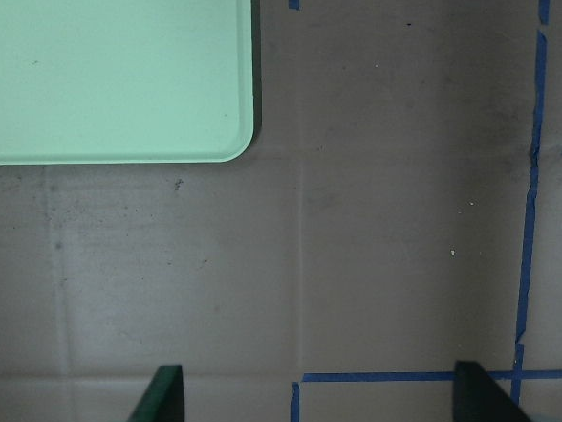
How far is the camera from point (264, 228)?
445 millimetres

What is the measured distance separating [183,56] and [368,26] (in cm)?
17.6

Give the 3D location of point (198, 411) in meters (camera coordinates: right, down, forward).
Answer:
(-0.089, 0.216, 0.474)

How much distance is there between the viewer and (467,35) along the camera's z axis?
417mm

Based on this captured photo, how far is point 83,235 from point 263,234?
18.0 centimetres

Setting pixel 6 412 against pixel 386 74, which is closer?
pixel 386 74

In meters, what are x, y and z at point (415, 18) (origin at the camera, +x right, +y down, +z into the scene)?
(0.125, -0.180, 0.415)

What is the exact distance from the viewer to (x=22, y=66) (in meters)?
0.417

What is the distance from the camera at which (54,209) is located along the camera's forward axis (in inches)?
17.34

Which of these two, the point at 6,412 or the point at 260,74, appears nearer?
the point at 260,74

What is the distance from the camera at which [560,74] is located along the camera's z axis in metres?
0.422

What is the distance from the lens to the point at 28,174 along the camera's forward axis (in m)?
0.435

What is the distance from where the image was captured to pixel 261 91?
16.71 inches

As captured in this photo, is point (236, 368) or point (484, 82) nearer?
point (484, 82)

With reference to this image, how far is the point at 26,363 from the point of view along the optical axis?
1.525ft

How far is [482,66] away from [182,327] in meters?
0.393

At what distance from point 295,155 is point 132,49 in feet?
0.600

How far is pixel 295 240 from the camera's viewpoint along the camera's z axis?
447mm

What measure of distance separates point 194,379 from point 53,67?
0.340 meters

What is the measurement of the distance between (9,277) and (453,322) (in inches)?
18.08

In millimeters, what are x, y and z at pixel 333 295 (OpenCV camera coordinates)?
(54, 87, 455)
